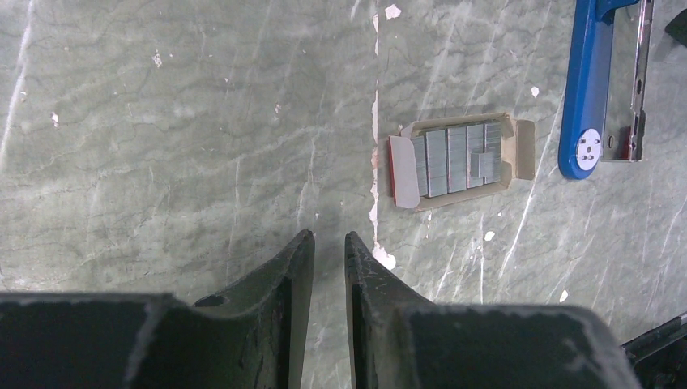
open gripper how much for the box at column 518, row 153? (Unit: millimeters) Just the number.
46
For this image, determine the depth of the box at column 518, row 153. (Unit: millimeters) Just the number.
203
